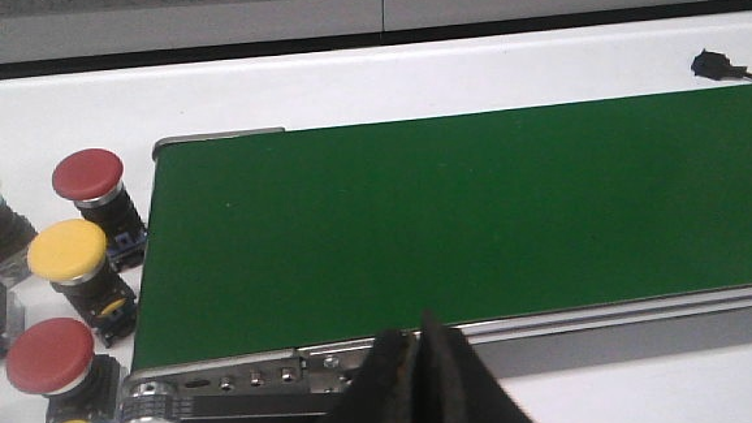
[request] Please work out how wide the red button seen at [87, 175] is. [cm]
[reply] 3.8cm
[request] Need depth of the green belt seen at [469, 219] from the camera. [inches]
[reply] 14.1in
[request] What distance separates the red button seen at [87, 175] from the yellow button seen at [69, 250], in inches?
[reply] 2.1in
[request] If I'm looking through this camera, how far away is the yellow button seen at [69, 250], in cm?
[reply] 33.3cm
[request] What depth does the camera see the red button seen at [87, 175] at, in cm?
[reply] 36.6cm
